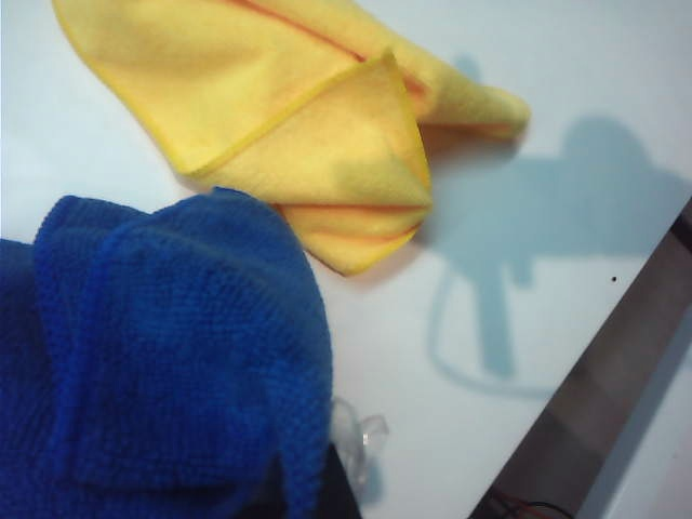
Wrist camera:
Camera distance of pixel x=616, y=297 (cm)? 31.0cm
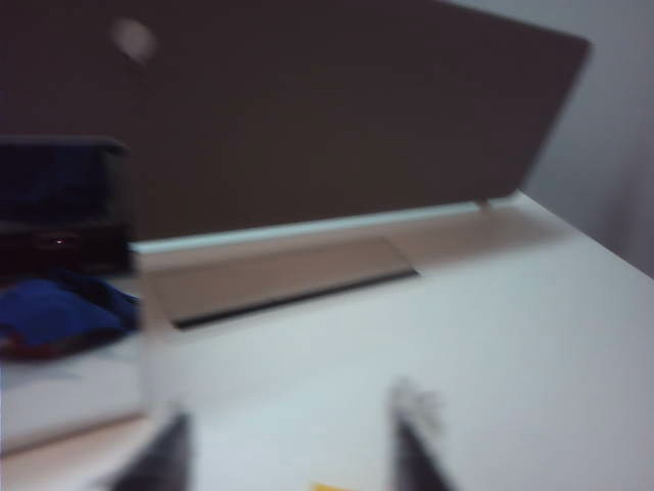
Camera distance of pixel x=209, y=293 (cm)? 54.9cm
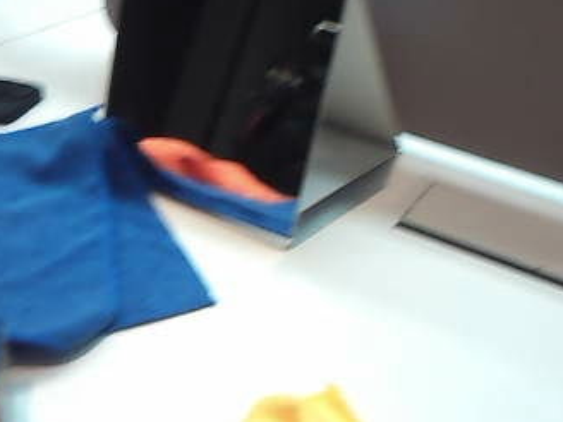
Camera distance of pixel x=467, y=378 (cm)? 50.1cm
